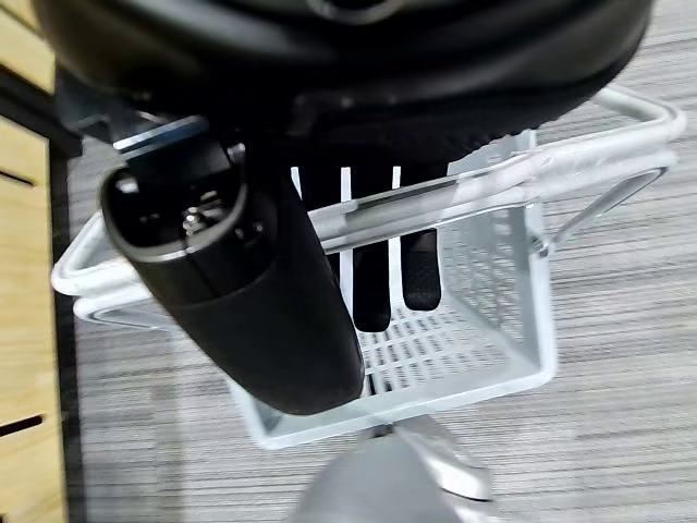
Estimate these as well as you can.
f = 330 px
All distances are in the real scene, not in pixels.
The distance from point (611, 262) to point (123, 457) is 39.2 inches.
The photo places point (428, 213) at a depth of 4.1 inches.
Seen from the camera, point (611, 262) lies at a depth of 22.5 inches.
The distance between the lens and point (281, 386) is 3.0 inches.
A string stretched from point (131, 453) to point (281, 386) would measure 31.3 inches.
